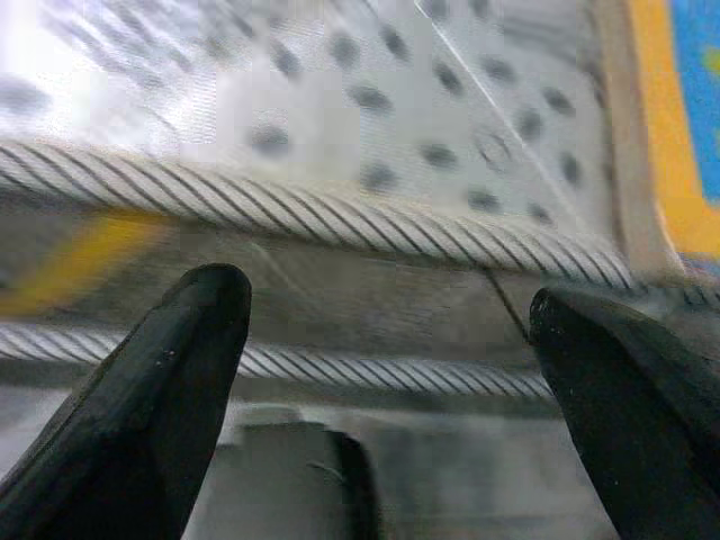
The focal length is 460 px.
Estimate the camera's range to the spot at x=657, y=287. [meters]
0.121

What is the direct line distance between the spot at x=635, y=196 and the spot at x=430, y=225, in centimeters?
5.9

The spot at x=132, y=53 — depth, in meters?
0.103

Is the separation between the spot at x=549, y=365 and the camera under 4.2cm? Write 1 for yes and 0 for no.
0

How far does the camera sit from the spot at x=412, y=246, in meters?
0.108

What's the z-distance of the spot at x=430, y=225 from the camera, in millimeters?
109

